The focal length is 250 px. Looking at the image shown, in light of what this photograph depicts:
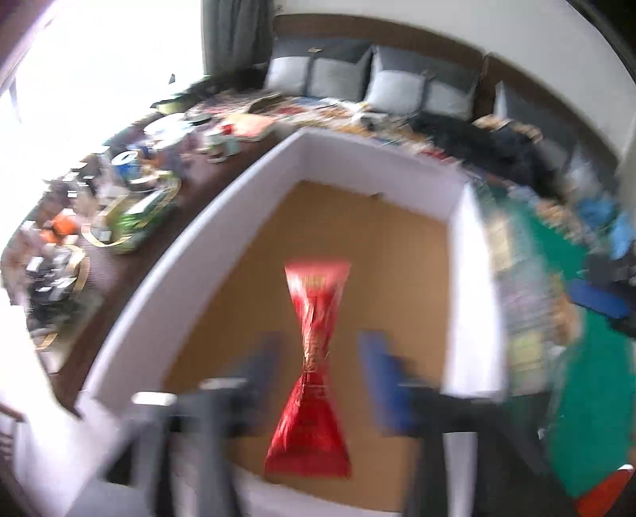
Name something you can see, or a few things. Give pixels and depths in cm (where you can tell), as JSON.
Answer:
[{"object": "box", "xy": [278, 167], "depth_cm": 34.3}, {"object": "cluttered dark-wood worktop", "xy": [192, 189], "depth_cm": 54.3}, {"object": "red foil packet", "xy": [308, 397]}]

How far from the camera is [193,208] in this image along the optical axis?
0.50 m

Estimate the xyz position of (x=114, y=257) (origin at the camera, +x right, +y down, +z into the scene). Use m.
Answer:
(-0.448, -0.034, 0.389)

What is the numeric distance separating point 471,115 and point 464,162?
1.600 feet

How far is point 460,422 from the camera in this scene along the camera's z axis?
5.9 cm

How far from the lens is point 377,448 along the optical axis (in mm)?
194

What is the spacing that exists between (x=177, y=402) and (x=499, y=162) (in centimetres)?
117.2

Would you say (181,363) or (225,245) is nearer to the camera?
(181,363)

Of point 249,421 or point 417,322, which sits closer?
point 249,421

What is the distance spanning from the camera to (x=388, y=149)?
34.4 cm

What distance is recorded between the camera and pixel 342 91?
39.72 inches

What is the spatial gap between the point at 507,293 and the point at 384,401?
1.252 feet

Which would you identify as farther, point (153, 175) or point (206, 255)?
point (153, 175)

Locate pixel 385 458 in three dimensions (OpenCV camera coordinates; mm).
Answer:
(64, 185, 187)

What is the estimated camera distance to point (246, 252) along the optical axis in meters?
0.33

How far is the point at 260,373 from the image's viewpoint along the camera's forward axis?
8.1 cm

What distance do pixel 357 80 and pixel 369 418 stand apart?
1388 millimetres

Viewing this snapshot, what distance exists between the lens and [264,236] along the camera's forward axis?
345 mm
